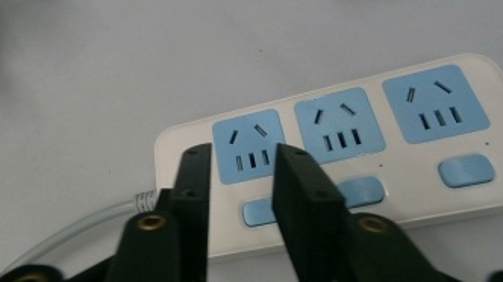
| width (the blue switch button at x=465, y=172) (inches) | 0.5 |
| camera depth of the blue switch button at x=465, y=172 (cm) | 13.2 |
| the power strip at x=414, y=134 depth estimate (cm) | 14.3 |
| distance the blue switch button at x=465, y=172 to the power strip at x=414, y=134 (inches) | 0.9 |
